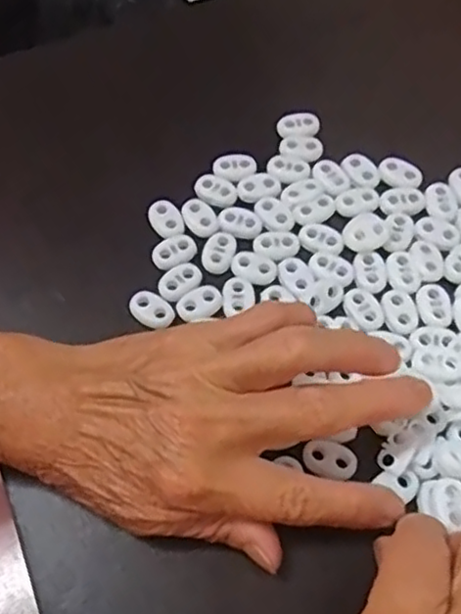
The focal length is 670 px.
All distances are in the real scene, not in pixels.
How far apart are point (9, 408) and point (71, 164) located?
34.2 cm

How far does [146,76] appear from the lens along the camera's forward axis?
0.521 metres

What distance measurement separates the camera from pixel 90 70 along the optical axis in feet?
1.573

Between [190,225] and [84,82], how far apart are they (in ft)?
0.691

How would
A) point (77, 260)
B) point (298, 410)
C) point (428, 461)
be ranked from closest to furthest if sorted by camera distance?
point (298, 410) < point (428, 461) < point (77, 260)

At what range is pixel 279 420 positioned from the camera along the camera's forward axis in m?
0.238

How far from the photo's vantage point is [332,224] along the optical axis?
348 millimetres

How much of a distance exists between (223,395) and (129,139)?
37.4 cm

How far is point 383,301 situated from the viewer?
32.1 centimetres

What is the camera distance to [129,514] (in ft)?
0.796

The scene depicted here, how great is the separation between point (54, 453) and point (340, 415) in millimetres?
107

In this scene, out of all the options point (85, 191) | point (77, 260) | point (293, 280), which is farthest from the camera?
point (77, 260)

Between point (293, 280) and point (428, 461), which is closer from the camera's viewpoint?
point (428, 461)

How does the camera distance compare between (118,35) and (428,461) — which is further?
(118,35)

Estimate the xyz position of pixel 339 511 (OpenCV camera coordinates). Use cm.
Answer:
(4.0, 7.7, 25.0)

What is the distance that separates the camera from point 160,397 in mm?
241

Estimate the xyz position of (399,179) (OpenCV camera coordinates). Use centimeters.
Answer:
(8.6, -6.5, 35.5)

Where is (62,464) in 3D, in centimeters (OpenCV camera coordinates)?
(-6.4, 6.0, 24.8)

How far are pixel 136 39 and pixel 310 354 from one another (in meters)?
0.341

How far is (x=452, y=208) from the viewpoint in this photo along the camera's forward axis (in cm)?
34.7

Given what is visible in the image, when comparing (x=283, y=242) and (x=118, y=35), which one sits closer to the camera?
(x=283, y=242)

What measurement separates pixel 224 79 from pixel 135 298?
31.6cm

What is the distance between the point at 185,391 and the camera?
240 mm
